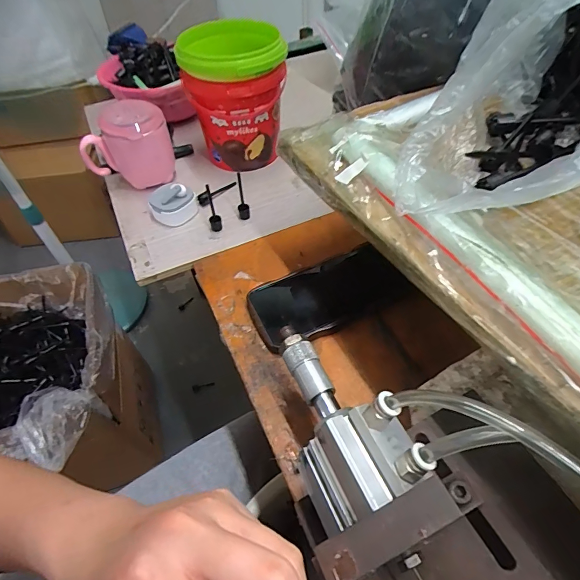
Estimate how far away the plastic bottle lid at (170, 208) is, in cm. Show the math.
Edges: (148, 205), (198, 205)
Physical span ≈ 6.4 cm
Apparent span = 198 - 148 = 50 px
Focal length ≈ 380 px
Distance from the camera = focal length × physical span / apparent span = 380 × 6.4 / 50 = 48.6 cm
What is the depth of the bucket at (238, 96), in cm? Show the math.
Edges: (232, 19), (232, 171)
Physical span ≈ 21.2 cm
Apparent span = 171 - 19 = 152 px
Distance from the camera = focal length × physical span / apparent span = 380 × 21.2 / 152 = 53.0 cm
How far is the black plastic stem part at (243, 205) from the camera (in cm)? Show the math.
Edges: (237, 172), (245, 220)
Physical span ≈ 6.1 cm
Apparent span = √((245 - 237)² + (220 - 172)²) = 49 px
Distance from the camera = focal length × physical span / apparent span = 380 × 6.1 / 49 = 47.3 cm
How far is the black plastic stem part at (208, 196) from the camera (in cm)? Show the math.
Edges: (200, 205), (234, 181)
Physical span ≈ 5.7 cm
Apparent span = √((234 - 200)² + (205 - 181)²) = 42 px
Distance from the camera = focal length × physical span / apparent span = 380 × 5.7 / 42 = 51.6 cm
